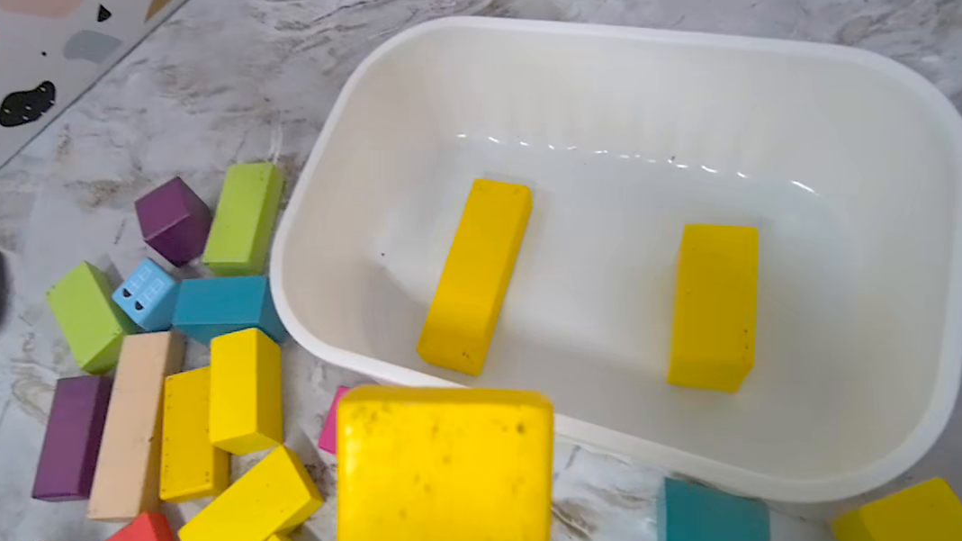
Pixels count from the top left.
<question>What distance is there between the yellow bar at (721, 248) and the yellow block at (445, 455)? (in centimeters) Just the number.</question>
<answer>20.4</answer>
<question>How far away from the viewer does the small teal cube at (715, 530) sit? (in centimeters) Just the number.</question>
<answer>21.4</answer>
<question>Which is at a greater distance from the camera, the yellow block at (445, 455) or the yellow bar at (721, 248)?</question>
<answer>yellow bar</answer>
